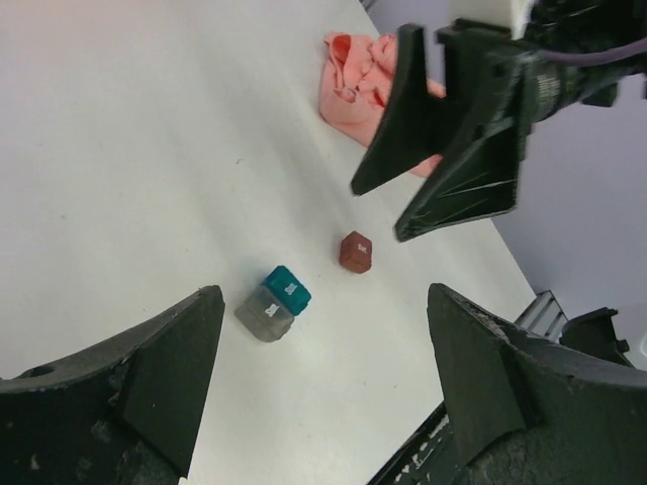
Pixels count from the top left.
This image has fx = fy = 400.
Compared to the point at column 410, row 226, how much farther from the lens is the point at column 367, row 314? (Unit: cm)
15.3 centimeters

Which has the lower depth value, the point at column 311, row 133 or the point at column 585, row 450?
The point at column 585, row 450

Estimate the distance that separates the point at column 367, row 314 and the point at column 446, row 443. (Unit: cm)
14.7 centimeters

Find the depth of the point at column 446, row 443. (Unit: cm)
38.7 centimeters

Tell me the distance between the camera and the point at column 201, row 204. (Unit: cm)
33.4 centimeters

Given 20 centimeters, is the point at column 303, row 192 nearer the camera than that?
No

